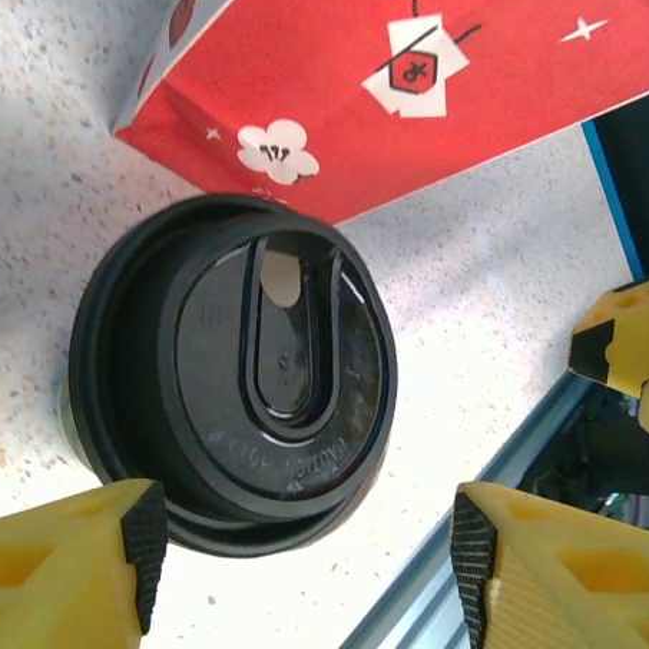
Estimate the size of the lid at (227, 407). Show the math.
Physical span ≈ 8.5 cm
Endpoints: (210, 553), (254, 197)
Span in the image = √((254 − 210)² + (553 − 197)²) = 359 px
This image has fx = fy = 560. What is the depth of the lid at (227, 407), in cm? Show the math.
Distance = focal length × physical span / span in the image = 560 × 8.5 / 359 = 13.3 cm
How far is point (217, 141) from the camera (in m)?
0.238
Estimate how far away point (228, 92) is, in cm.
21.2
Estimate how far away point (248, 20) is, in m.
0.181
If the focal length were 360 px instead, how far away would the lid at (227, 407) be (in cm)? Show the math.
Distance = focal length × physical span / span in the image = 360 × 8.5 / 359 = 8.5 cm
